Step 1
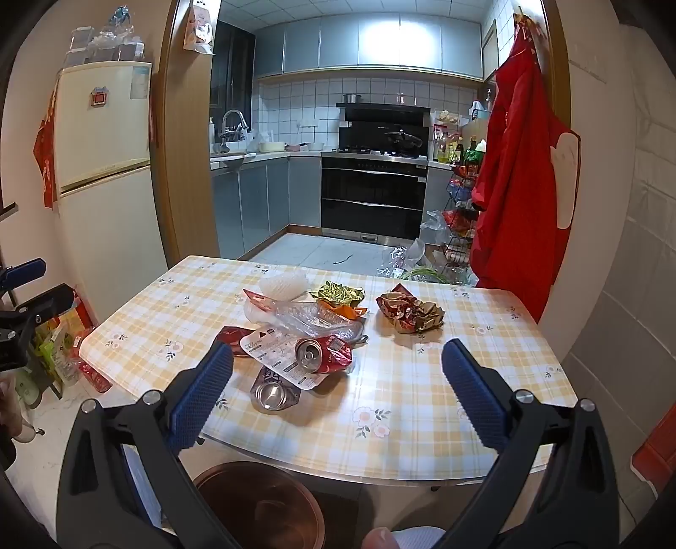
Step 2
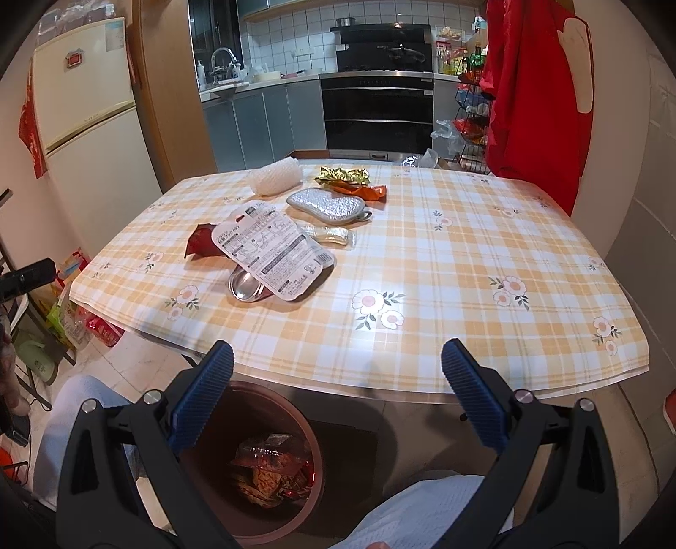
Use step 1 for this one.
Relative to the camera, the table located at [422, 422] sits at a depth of 0.36 meters.
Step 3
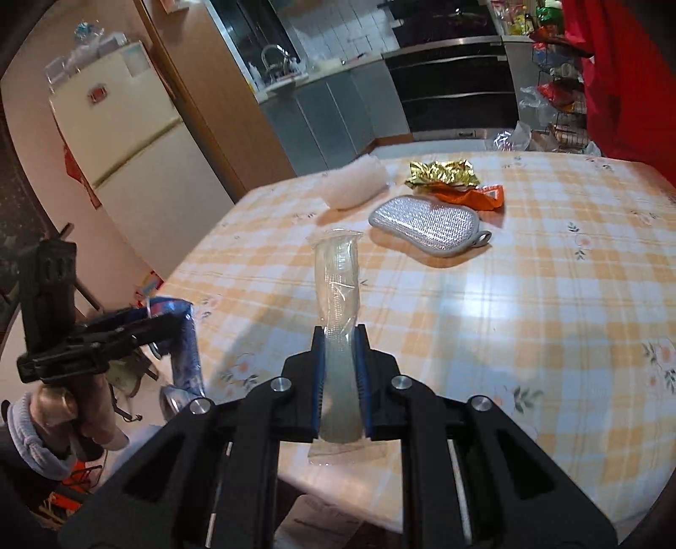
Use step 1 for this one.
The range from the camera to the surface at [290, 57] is 1.90 meters.
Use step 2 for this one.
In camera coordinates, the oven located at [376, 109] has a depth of 1.78 meters.
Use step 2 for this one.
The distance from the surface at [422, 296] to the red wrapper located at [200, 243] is 0.35 meters.
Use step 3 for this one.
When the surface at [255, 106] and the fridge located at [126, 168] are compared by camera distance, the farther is the surface at [255, 106].
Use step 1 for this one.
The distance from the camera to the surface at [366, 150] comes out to 2.26 meters.
